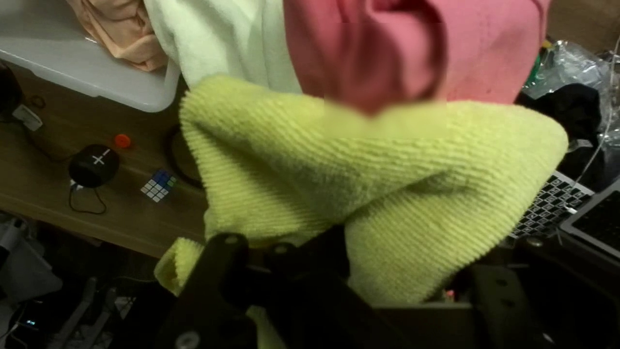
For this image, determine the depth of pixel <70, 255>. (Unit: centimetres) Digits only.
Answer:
229.3
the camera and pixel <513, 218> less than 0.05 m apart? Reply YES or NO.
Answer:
NO
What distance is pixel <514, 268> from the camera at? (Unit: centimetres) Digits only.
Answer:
11.1
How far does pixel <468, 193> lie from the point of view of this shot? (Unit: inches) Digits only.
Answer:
3.9
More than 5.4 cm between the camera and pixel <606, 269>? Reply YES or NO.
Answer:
YES
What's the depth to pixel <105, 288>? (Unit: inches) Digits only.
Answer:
99.0
